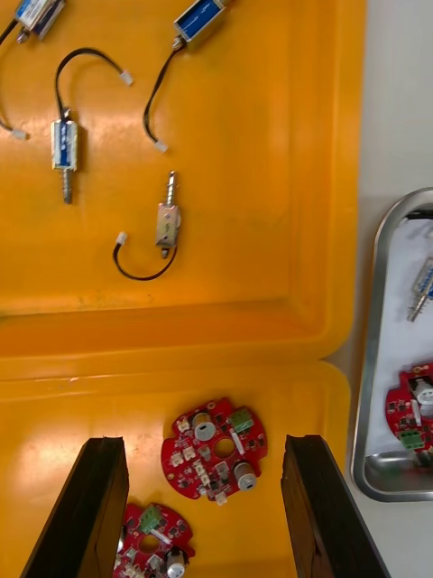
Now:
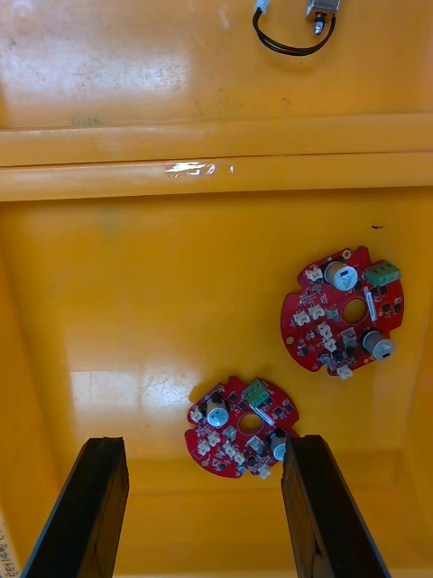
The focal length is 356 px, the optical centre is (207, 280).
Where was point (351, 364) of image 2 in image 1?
[227, 490]
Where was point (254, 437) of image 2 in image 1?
[154, 556]
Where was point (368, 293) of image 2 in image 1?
[234, 433]
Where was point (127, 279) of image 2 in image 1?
[34, 428]
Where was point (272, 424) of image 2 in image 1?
[169, 542]
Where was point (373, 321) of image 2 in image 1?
[242, 454]
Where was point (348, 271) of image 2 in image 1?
[206, 426]
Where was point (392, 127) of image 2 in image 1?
[198, 353]
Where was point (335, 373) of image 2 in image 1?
[213, 499]
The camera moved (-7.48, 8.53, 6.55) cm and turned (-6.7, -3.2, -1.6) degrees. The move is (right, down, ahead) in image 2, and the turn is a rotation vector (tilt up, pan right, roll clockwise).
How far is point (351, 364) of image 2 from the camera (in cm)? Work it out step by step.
Match in image 1: (227, 490)
Lens distortion: small
Without the rotation = (227, 490) rotated by (6.7, 3.2, 1.6) degrees = (240, 439)
Shift in x = 240 − 351 = -111 px
Pixels from centre = 240 − 207 = 33 px
Depth = (focal length × move right − pixels from centre × move ahead) ÷ shift = (356 × (-7.48) − 33 × 6.55) ÷ (-111) = (-2662.88 − 216.15) ÷ (-111) = -2879.03 ÷ (-111) = 25.9 cm
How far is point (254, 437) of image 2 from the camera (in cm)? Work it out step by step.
Match in image 1: (154, 556)
Lens distortion: too large to triangulate
Estimated depth ≈ 28.7 cm
